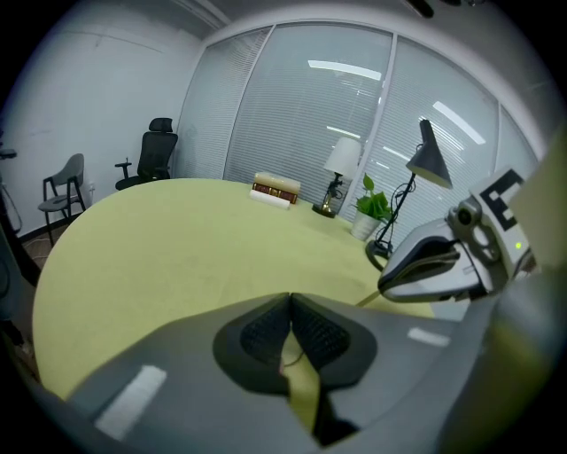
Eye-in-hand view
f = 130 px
Input: Can you tell if the spot at pixel (349, 181) is closer to the camera than the small table lamp at pixel (341, 160)?
Output: no
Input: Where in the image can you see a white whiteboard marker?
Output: I can't find the white whiteboard marker in this picture.
